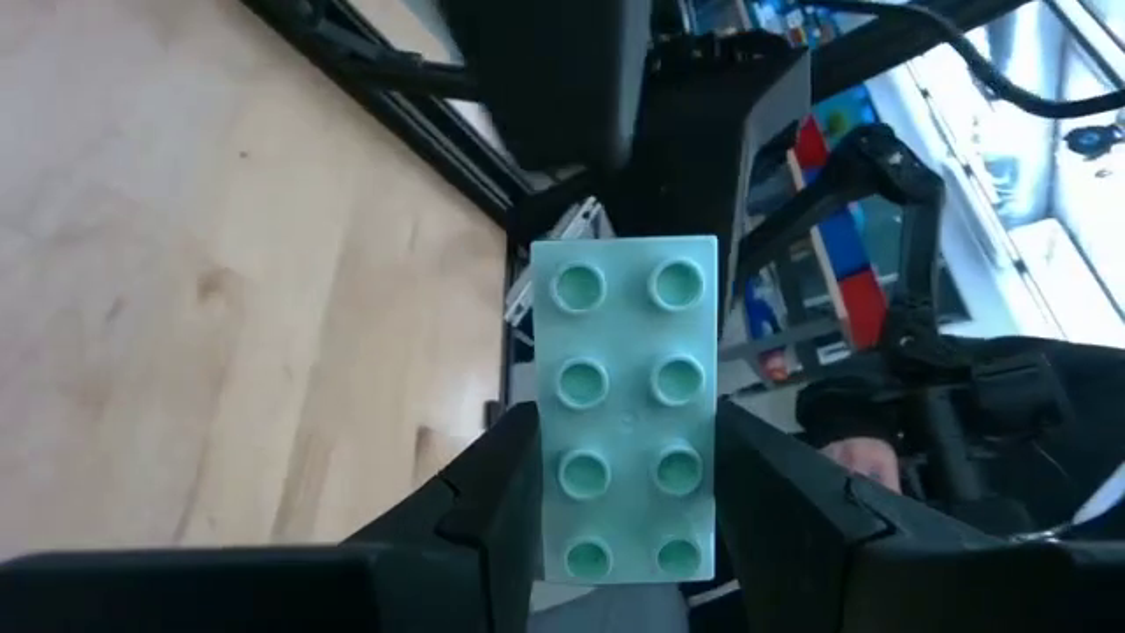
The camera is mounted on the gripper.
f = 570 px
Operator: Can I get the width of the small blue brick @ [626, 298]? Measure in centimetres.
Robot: About 3.1 centimetres.
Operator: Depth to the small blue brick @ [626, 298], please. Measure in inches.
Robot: 3.8 inches from the camera.
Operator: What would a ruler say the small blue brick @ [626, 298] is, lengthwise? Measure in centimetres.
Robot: It's 6.1 centimetres long.
